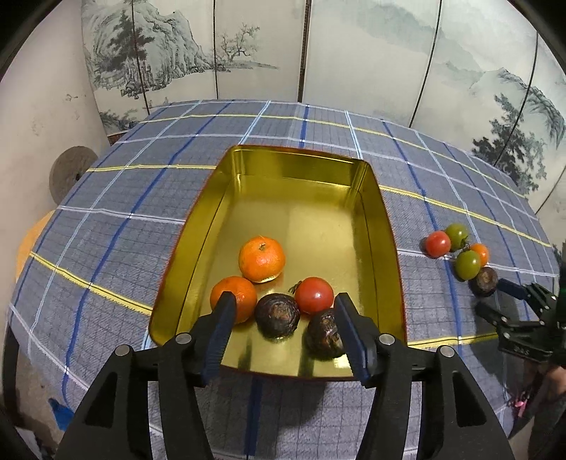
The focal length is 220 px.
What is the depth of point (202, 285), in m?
0.187
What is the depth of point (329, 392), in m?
0.138
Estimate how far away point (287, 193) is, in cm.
26.5
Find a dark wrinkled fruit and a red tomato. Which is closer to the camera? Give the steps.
Dark wrinkled fruit: at (278, 313), depth ≈ 15.5 cm
Red tomato: at (437, 245), depth ≈ 20.6 cm
Compare the depths: 15.5 < 20.6
Closer to the camera: dark wrinkled fruit
